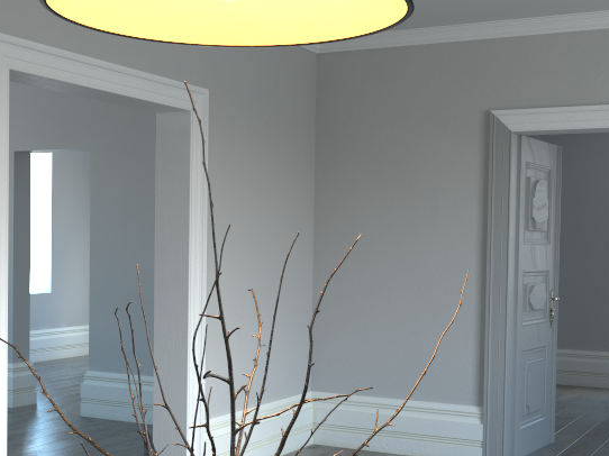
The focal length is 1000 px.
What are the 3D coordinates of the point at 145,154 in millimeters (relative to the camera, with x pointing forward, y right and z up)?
(7441, -1186, 547)

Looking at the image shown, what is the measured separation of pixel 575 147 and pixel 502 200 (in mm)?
4138

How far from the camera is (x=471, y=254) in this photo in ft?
20.6

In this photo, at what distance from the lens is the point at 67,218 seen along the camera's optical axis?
11573 mm

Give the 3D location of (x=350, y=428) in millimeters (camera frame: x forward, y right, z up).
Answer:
(6593, 303, -1338)

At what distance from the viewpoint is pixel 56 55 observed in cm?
442

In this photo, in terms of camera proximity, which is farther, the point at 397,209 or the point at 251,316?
the point at 397,209

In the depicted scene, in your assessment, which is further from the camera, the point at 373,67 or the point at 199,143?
the point at 373,67

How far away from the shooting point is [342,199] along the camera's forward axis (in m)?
6.71

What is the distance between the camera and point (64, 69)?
449cm

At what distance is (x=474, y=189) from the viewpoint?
6.30m

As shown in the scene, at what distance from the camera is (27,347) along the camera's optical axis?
8.15 m

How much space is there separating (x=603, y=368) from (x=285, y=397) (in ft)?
14.9

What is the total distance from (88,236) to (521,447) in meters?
6.91

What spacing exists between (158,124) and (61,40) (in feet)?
3.57

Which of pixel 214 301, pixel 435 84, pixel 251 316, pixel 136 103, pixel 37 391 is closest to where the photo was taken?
pixel 136 103

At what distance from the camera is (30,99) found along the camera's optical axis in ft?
26.1

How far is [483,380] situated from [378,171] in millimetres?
1515

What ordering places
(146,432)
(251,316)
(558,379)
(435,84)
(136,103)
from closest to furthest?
(146,432), (136,103), (251,316), (435,84), (558,379)

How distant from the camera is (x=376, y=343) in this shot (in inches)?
259

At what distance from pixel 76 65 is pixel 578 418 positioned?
521 centimetres

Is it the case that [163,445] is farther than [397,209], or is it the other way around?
[397,209]

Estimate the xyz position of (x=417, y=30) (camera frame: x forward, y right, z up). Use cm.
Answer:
(643, 72, 125)
